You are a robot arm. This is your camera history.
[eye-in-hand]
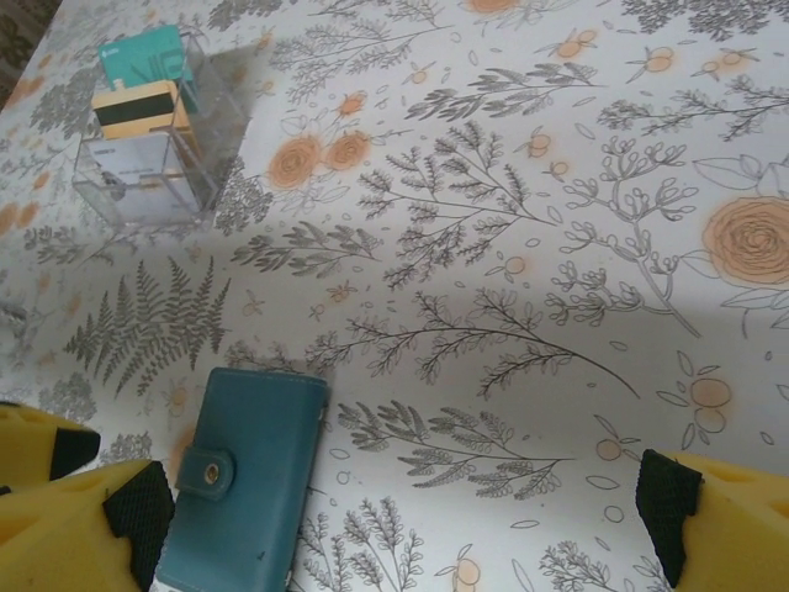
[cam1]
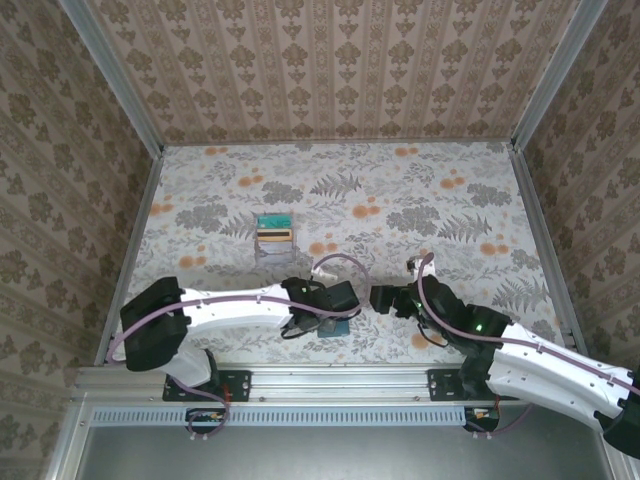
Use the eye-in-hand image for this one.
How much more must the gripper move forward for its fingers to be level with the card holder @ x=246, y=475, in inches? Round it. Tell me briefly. Around 4 inches forward.
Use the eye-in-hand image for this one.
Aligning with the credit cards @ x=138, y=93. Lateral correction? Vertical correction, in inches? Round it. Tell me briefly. 7 inches to the left and 2 inches up to line up with the credit cards @ x=138, y=93.
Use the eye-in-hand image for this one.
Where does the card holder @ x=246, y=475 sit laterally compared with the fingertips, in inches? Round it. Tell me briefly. Approximately 3 inches to the left.
